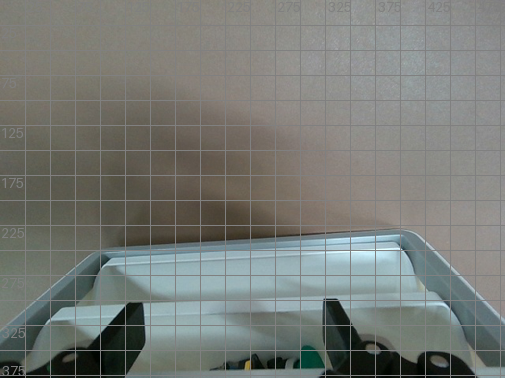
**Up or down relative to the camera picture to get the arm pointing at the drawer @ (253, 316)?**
down

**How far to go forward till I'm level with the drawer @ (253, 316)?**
around 21 mm

